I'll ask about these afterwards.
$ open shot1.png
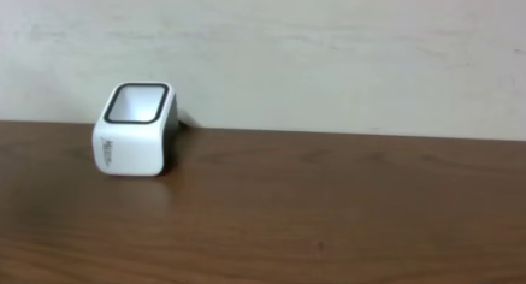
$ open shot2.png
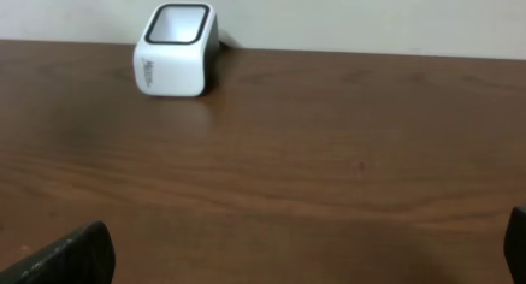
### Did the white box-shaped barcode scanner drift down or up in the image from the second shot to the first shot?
down

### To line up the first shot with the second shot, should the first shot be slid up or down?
up

